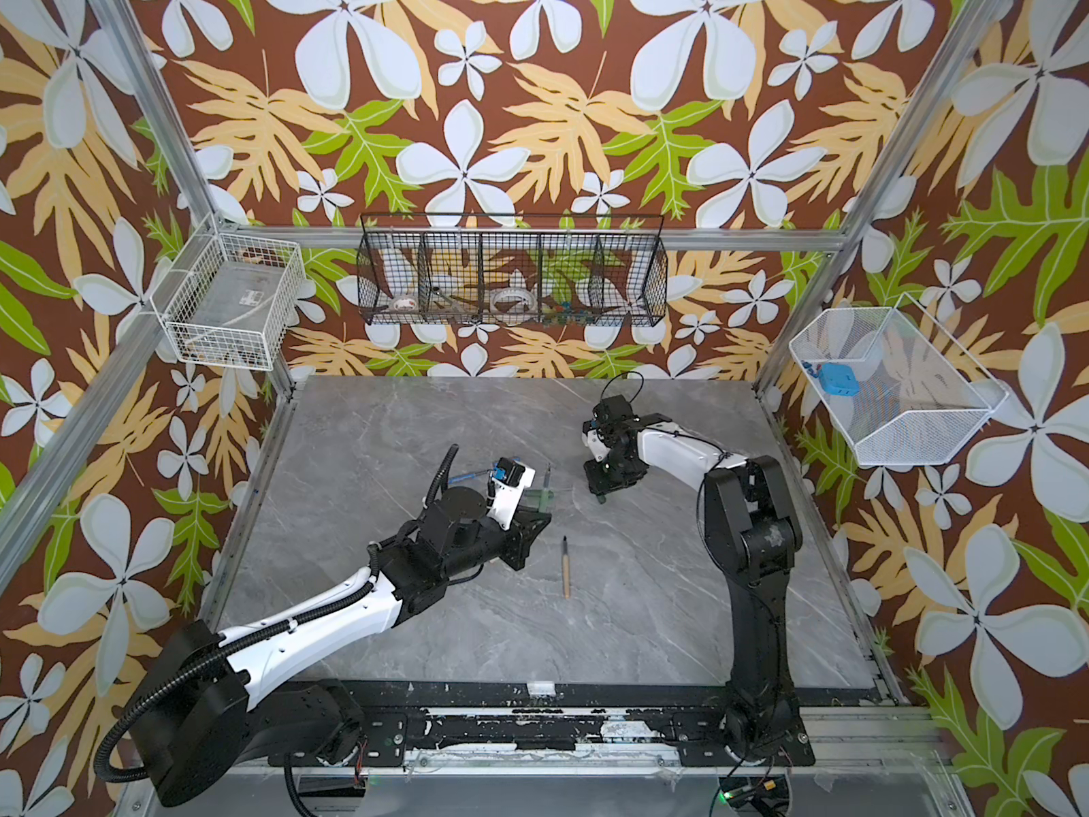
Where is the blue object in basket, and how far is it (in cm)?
(839, 379), 87.2 cm
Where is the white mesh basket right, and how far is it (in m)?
(903, 391), 0.824 m
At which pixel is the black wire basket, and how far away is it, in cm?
(425, 268), 98.6 cm
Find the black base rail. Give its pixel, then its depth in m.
(412, 724), 0.774 m
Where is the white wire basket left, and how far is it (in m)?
(230, 300), 0.874 m
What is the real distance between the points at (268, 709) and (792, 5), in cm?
111.8
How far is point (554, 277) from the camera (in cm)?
99.8
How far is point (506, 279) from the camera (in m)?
1.000
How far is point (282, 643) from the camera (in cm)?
46.3
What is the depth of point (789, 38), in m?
0.724
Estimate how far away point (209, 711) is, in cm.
40.3
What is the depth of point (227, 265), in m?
0.953
